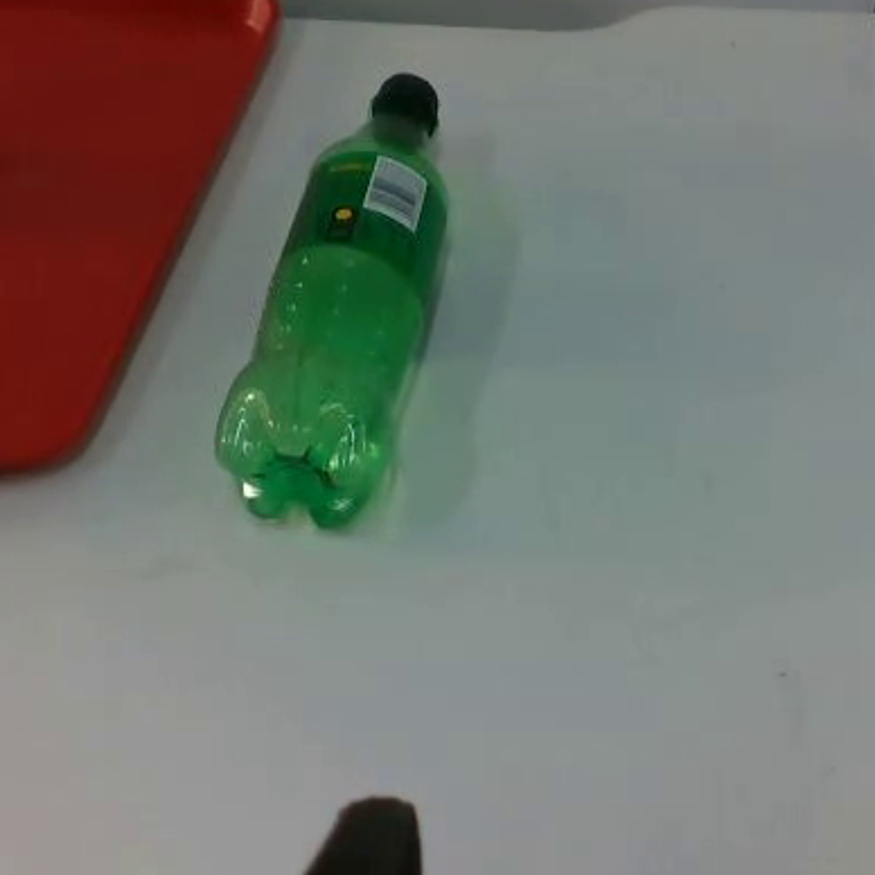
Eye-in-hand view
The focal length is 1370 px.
- So how far is the black cap located at (404, 95) from the bottle located at (310, 411)?
- roughly 210 mm
- I need the width of the bottle located at (310, 411).
- It measures about 60 mm.
